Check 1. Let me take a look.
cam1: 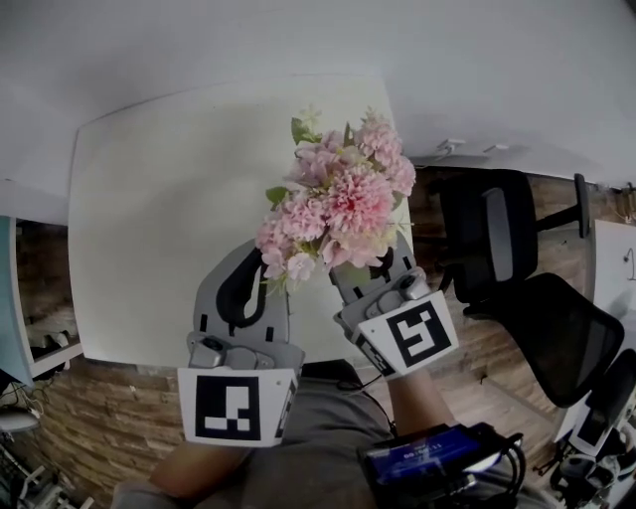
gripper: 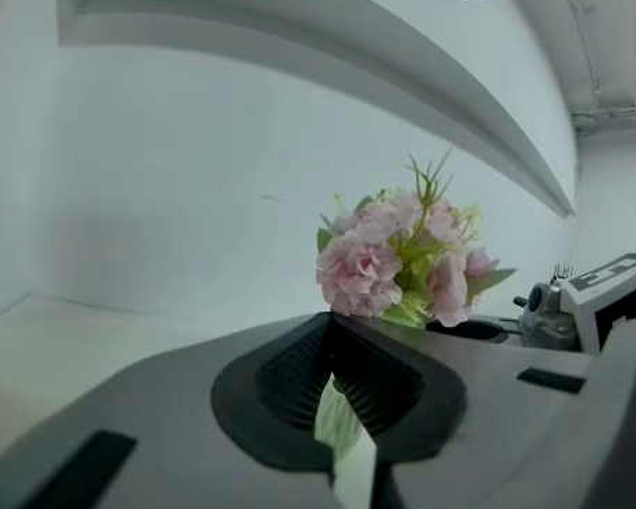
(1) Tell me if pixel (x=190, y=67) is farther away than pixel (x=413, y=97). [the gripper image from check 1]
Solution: No.
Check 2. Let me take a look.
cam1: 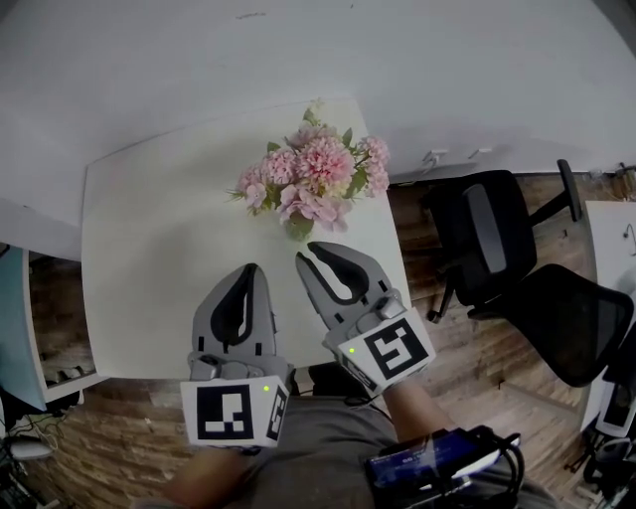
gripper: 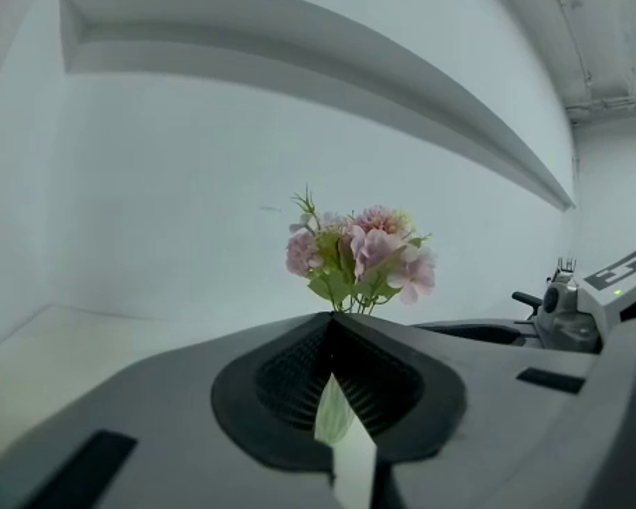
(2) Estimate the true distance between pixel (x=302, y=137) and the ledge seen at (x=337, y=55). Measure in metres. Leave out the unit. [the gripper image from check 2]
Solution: 0.259
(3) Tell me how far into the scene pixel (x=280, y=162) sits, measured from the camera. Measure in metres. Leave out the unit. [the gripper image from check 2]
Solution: 0.441
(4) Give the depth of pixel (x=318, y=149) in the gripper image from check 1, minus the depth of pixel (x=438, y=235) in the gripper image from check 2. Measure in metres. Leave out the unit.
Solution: -0.281
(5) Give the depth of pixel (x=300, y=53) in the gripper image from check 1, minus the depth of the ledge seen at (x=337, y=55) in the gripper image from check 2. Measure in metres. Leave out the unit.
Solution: -0.055
